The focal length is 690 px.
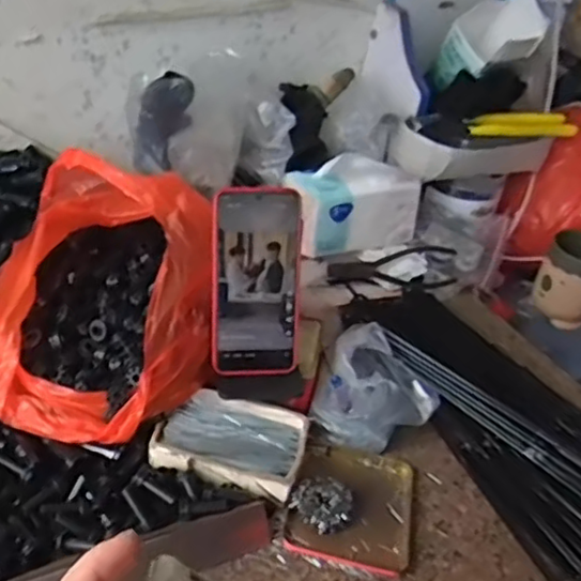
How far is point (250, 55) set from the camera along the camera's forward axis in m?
0.927

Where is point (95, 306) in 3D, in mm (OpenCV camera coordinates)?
(-180, 15, 624)

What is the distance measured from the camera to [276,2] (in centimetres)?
90.3

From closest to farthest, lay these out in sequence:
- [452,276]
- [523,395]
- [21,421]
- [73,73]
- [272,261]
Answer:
[21,421] → [272,261] → [523,395] → [73,73] → [452,276]

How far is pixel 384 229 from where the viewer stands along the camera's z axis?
0.884m

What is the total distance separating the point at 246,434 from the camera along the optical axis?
614mm

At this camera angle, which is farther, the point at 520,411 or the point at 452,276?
the point at 452,276

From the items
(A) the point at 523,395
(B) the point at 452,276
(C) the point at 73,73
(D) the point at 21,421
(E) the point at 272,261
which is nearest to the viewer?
(D) the point at 21,421

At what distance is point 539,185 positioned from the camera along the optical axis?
101.1 cm

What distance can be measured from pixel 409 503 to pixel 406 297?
0.284m

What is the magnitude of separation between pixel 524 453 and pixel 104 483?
0.365 metres

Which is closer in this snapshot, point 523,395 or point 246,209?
point 246,209

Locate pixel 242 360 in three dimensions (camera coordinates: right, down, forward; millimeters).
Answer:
(-45, 64, 625)

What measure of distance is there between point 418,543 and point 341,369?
7.03 inches

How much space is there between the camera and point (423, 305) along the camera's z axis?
0.833m

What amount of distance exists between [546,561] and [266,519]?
0.229 metres

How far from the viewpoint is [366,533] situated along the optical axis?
0.572 m

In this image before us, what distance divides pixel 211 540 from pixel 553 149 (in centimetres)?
70.5

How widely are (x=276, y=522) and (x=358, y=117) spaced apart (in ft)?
1.691

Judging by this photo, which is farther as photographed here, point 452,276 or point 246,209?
point 452,276

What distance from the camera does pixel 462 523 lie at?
1.968ft

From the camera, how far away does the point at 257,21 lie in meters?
0.899

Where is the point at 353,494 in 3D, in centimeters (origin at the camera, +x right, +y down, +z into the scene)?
(5.4, 17.8, 59.7)
